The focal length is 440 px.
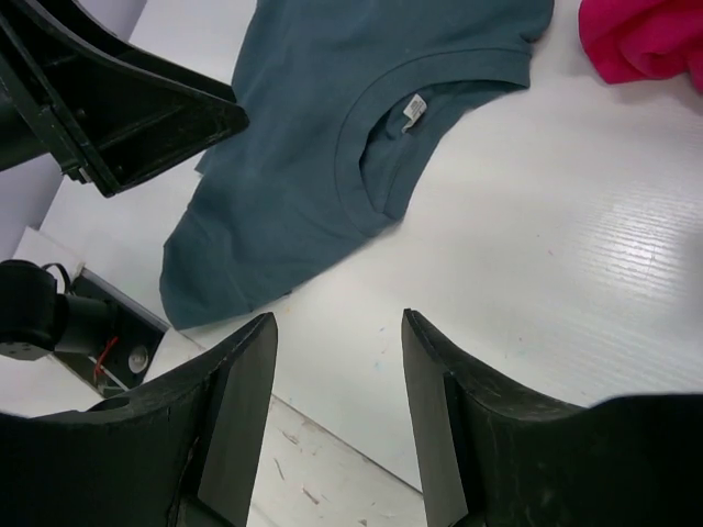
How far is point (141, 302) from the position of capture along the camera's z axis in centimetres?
50.2

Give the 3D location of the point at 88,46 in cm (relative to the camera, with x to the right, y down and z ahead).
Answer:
(-12.2, -10.1, 19.7)

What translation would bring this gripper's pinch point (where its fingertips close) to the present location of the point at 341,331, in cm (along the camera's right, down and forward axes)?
(-0.6, 3.6, 22.4)

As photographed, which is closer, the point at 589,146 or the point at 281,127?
the point at 589,146

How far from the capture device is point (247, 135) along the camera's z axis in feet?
1.457

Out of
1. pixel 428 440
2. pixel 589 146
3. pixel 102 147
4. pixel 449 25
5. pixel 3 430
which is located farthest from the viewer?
pixel 449 25

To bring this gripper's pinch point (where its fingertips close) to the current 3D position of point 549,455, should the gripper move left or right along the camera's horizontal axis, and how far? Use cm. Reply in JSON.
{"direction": "right", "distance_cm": 2.6}

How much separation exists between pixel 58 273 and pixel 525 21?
63.1 cm

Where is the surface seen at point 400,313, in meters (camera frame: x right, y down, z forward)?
(0.038, 0.038, 0.353)

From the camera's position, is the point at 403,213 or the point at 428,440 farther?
the point at 403,213

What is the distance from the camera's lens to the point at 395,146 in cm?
37.7

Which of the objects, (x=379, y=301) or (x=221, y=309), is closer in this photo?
(x=379, y=301)

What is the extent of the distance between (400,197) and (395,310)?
9.9 centimetres

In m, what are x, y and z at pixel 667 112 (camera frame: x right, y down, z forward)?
(0.218, -0.107, 0.299)

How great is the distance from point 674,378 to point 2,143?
0.403 metres

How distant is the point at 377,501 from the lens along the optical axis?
322 millimetres

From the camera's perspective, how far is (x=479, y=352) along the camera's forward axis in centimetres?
31.7

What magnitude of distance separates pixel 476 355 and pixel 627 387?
96 mm

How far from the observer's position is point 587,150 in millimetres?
317

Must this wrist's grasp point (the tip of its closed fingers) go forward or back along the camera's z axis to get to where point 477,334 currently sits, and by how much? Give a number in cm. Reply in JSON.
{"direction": "forward", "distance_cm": 17.2}

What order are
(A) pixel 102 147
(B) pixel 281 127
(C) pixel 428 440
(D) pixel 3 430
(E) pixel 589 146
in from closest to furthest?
(D) pixel 3 430
(C) pixel 428 440
(A) pixel 102 147
(E) pixel 589 146
(B) pixel 281 127

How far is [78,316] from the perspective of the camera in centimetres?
46.2

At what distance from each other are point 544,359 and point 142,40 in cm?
70.8

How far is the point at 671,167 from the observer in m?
0.289

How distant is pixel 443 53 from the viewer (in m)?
0.360

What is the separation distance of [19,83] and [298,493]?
329 mm

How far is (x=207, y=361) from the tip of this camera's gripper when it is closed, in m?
0.056
